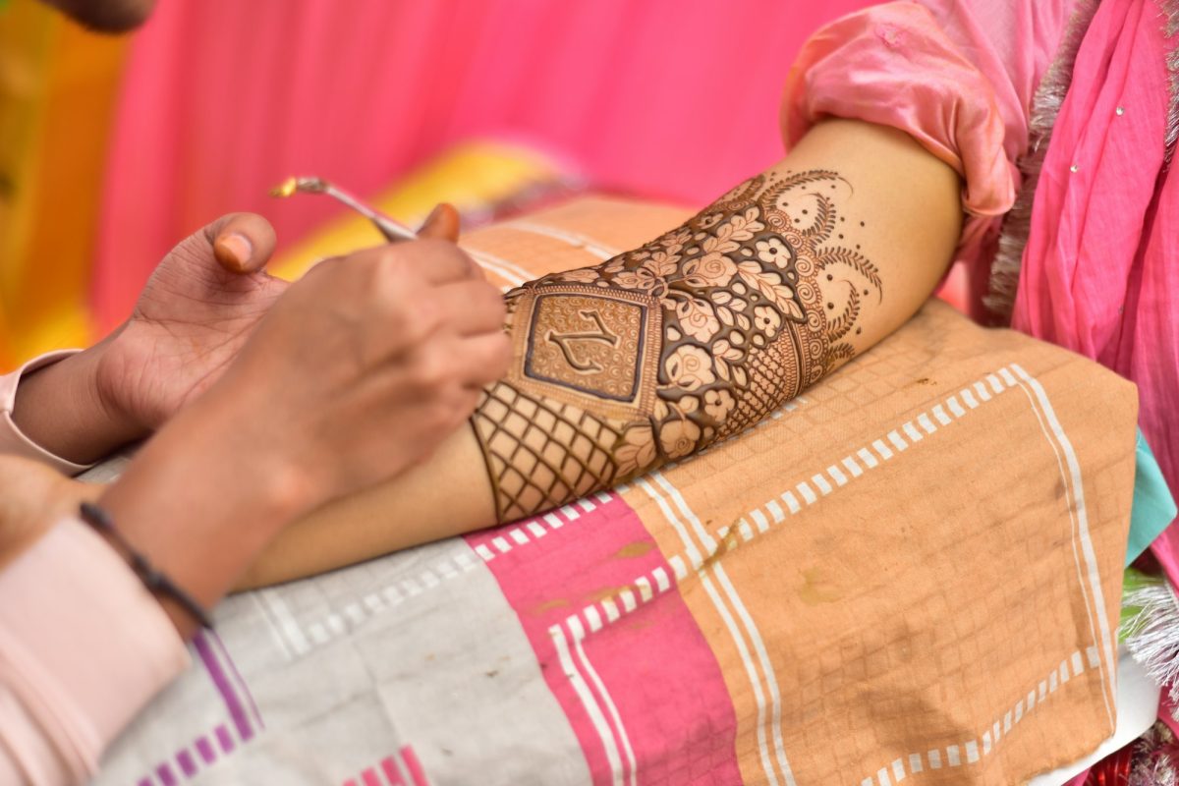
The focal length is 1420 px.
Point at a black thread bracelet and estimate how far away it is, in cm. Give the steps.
Location: (143, 565)
Opposite edges: (82, 504), (211, 627)
Apparent size = sqrt((211 - 82)**2 + (627 - 504)**2) = 178 px
Physical size ~ 6.0 cm
Distance = focal length * physical size / apparent size = 1420 * 6.0 / 178 = 47.9 cm
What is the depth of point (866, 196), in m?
0.62
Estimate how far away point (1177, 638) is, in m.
0.62
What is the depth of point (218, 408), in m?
0.49
